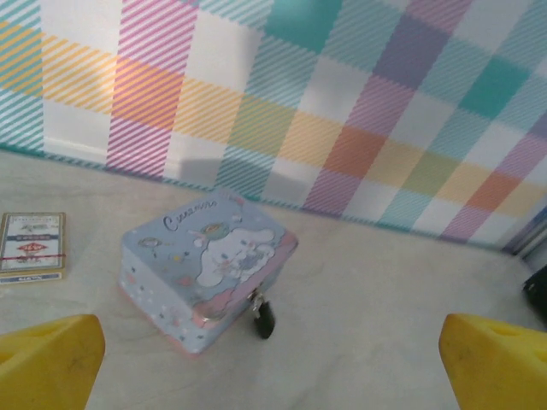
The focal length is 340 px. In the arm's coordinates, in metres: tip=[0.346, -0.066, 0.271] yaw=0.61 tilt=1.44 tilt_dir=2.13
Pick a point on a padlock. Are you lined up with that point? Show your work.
Padlock: pixel (263, 318)
Spot straight below the gripper: below the image
Gap right in the image ≈ 0.079 m
Gap up in the image ≈ 0.184 m
Image right, in the arm's axes = (cos(yaw), sin(yaw)) = (cos(0.61), sin(0.61)) = (0.820, 0.573)
Image up, in the arm's axes = (-sin(yaw), cos(yaw)) = (-0.573, 0.820)
Move = gap right × image right + gap up × image up = 0.079 × (0.820, 0.573) + 0.184 × (-0.573, 0.820) = (-0.041, 0.196) m
Target = tip + move = (0.346, -0.066) + (-0.041, 0.196) = (0.305, 0.130) m
Length of the move = √((-0.041)² + 0.196²) = 0.200 m
Lined up (within 0.02 m)? 0.200 ≥ 0.02, so no
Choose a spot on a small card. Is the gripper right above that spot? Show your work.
Small card: pixel (32, 246)
Spot straight below the gripper: below the image
Gap right in the image ≈ -0.176 m
Gap up in the image ≈ 0.209 m
Image right, in the arm's axes = (cos(yaw), sin(yaw)) = (cos(0.61), sin(0.61)) = (0.820, 0.573)
Image up, in the arm's axes = (-sin(yaw), cos(yaw)) = (-0.573, 0.820)
Move = gap right × image right + gap up × image up = -0.176 × (0.820, 0.573) + 0.209 × (-0.573, 0.820) = (-0.264, 0.071) m
Target = tip + move = (0.346, -0.066) + (-0.264, 0.071) = (0.082, 0.005) m
Length of the move = √((-0.264)² + 0.071²) = 0.273 m
Lined up (within 0.02 m)? 0.273 ≥ 0.02, so no
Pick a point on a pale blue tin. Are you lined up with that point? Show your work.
Pale blue tin: pixel (205, 265)
Spot straight below the gripper: below the image
Gap right in the image ≈ -0.002 m
Gap up in the image ≈ 0.191 m
Image right, in the arm's axes = (cos(yaw), sin(yaw)) = (cos(0.61), sin(0.61)) = (0.820, 0.573)
Image up, in the arm's axes = (-sin(yaw), cos(yaw)) = (-0.573, 0.820)
Move = gap right × image right + gap up × image up = -0.002 × (0.820, 0.573) + 0.191 × (-0.573, 0.820) = (-0.111, 0.155) m
Target = tip + move = (0.346, -0.066) + (-0.111, 0.155) = (0.235, 0.089) m
Length of the move = √((-0.111)² + 0.155²) = 0.191 m
Lined up (within 0.02 m)? 0.191 ≥ 0.02, so no
